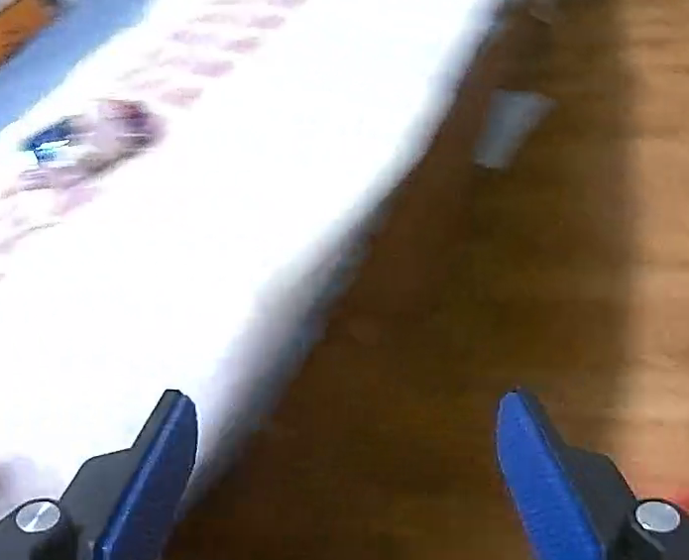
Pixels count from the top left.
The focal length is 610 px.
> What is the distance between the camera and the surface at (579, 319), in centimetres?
88.7 centimetres
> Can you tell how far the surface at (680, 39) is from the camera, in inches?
51.5 inches
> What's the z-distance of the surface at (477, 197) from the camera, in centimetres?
117.0 centimetres
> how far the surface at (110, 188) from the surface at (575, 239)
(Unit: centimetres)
77.1 centimetres
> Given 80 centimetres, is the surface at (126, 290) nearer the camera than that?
yes
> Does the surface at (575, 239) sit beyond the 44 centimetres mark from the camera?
yes
